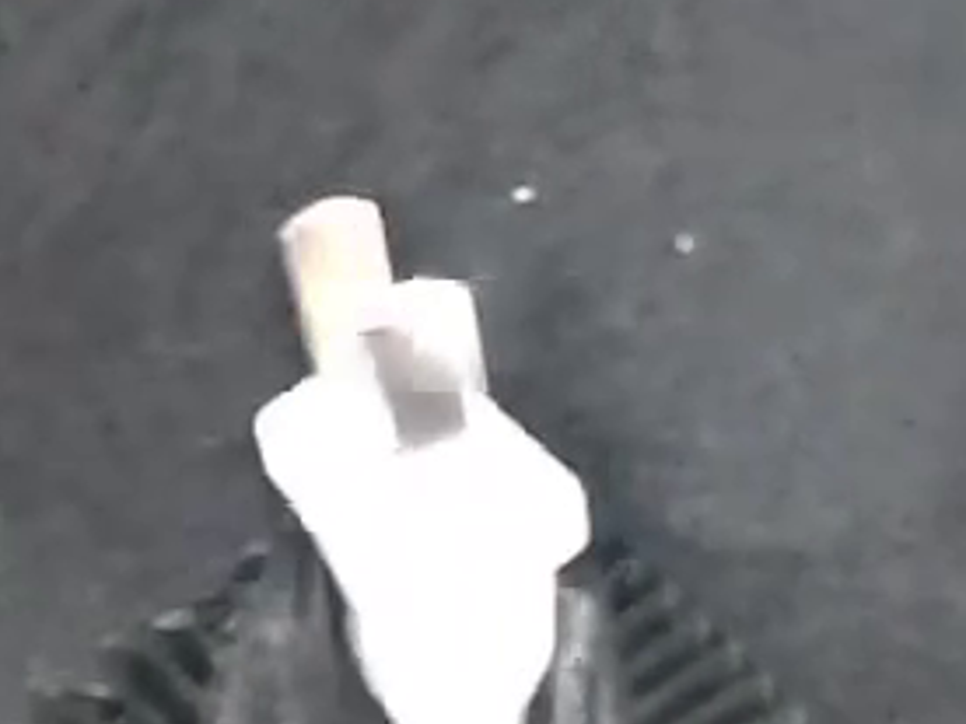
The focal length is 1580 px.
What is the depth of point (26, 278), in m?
0.108
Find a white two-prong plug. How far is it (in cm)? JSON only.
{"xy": [411, 519], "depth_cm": 10.8}
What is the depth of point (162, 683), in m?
0.103
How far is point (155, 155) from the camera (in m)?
0.104
